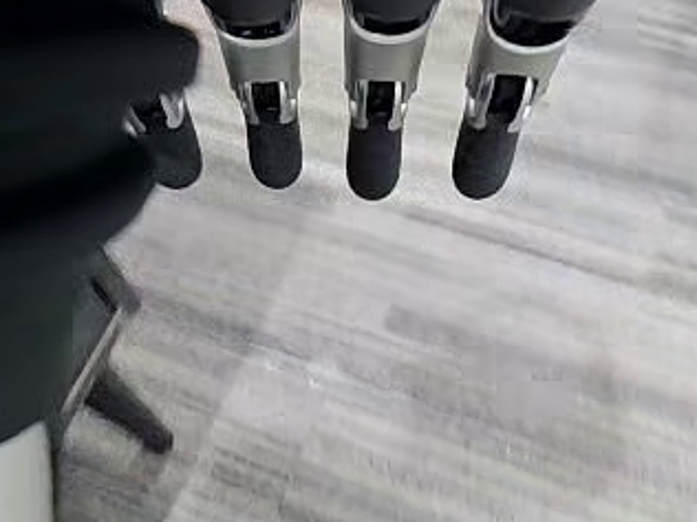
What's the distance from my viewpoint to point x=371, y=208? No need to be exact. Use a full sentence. The camera sees point x=371, y=208 at a depth of 28 inches.
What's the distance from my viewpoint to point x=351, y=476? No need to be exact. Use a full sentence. The camera sees point x=351, y=476 at a depth of 23 inches.
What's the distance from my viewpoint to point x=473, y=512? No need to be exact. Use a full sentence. The camera sees point x=473, y=512 at a depth of 22 inches.
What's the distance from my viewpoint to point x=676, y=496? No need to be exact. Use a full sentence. The camera sees point x=676, y=496 at a depth of 22 inches.
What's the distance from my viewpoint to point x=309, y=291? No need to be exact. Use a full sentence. The camera sees point x=309, y=291 at a depth of 26 inches.
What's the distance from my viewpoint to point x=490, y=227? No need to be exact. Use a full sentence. The camera sees point x=490, y=227 at a depth of 28 inches.
